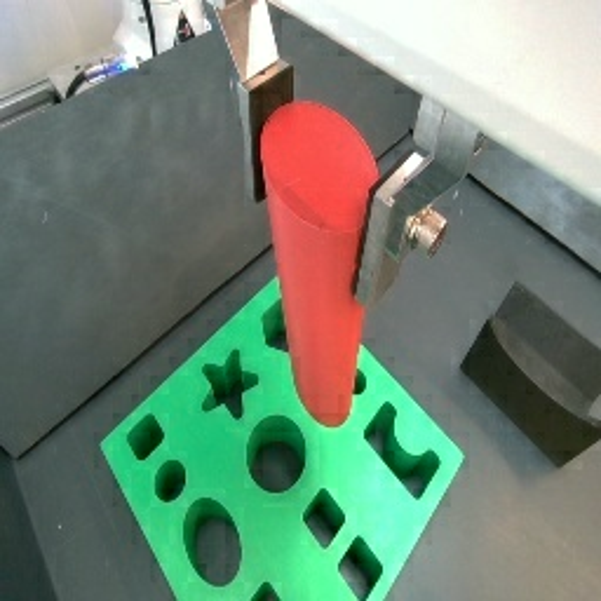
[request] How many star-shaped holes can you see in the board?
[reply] Just one
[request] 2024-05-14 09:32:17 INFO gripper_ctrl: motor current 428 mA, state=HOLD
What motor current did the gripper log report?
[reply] 428 mA
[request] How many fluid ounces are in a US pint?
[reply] There are 16 US fluid ounces in a US pint.
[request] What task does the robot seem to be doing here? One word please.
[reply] Insertion
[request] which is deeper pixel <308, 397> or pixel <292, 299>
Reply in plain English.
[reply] When pixel <308, 397> and pixel <292, 299> are compared by camera distance, the farther is pixel <308, 397>.
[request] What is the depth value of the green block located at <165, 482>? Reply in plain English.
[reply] The green block located at <165, 482> lies at roughly 32.3 centimeters from the camera.
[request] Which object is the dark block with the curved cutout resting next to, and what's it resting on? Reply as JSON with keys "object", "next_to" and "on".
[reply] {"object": "dark block with curved cutout", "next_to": "green board", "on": "dark grey surface"}
